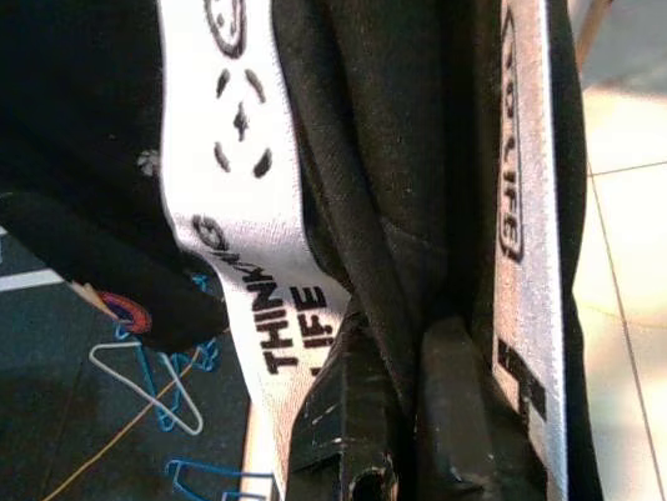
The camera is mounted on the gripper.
(1) the depth at pixel (x=662, y=251), in meters? Answer in a sentence.
Solution: The z-distance from the camera to pixel (x=662, y=251) is 0.750 m.
(2) Do you think pixel (x=640, y=396) or pixel (x=351, y=98) is closer to the camera? Answer in a sentence.
Solution: Comparing how far pixel (x=640, y=396) and pixel (x=351, y=98) are from the camera, the nearer is pixel (x=351, y=98).
(3) Work out how far pixel (x=384, y=380) is from the camera's viewpoint. Measure in meters. Answer in a sentence.
Solution: The camera depth at pixel (x=384, y=380) is 0.071 m.
(4) Guess how far pixel (x=429, y=420) is from the lens. Measure in meters. Answer in a sentence.
Solution: Judging by eye, pixel (x=429, y=420) is 0.065 m from the camera.
(5) I need the actual distance from pixel (x=662, y=251) to pixel (x=512, y=223), not the on-screen one. Measure in meters. Answer in a sentence.
Solution: distance from pixel (x=662, y=251) to pixel (x=512, y=223) is roughly 0.827 m
(6) please estimate depth for pixel (x=512, y=223)
Measure in meters. Answer in a sentence.
Solution: Seen from the camera, pixel (x=512, y=223) lies at a depth of 0.068 m.
(7) So how far away from us is pixel (x=177, y=417) in this picture, in meters? Answer in a sentence.
Solution: Relative to the camera, pixel (x=177, y=417) sits at a depth of 0.837 m.
